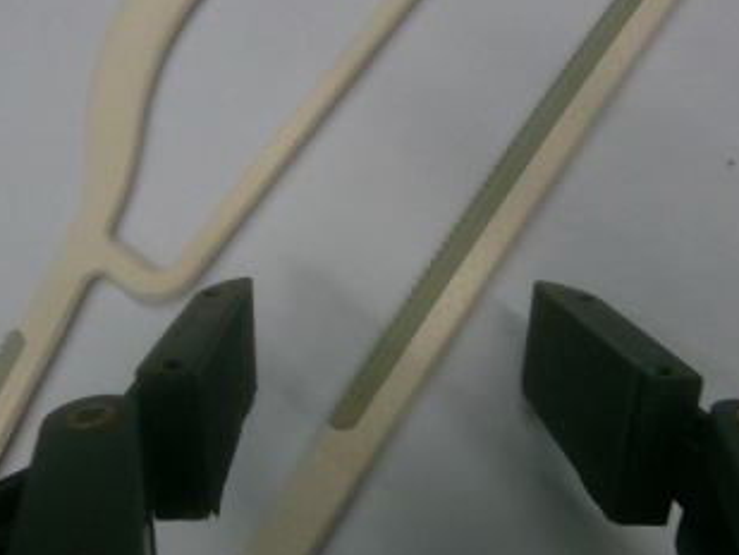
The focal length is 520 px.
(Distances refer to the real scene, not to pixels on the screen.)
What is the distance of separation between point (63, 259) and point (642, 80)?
0.147m

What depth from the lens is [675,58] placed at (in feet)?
0.425

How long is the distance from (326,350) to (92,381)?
55mm

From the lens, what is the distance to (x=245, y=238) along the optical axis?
12.4cm

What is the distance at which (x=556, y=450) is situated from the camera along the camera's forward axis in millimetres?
108

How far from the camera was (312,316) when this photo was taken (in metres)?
0.118

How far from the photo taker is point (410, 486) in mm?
107

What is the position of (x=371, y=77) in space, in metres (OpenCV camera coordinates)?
(0.000, -0.051, 0.133)

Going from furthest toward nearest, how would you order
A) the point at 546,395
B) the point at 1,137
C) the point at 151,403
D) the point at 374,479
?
1. the point at 1,137
2. the point at 374,479
3. the point at 546,395
4. the point at 151,403

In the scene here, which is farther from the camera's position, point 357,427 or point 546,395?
point 357,427

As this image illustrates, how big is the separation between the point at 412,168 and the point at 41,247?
0.095 metres

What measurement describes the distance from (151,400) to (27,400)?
0.074 metres

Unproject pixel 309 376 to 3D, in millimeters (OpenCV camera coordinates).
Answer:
(-13, 22, 115)

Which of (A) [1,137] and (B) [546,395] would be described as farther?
(A) [1,137]

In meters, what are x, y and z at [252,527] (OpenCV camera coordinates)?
(-0.025, 0.052, 0.107)

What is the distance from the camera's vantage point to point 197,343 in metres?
0.071

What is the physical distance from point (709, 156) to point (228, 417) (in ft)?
0.392

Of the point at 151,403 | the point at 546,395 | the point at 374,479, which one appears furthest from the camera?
the point at 374,479

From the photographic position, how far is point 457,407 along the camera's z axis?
0.111 m

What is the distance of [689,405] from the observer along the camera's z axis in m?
0.067

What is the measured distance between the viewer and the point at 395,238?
4.79 inches

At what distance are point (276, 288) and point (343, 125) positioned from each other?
0.145 ft

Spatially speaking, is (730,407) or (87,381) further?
(87,381)
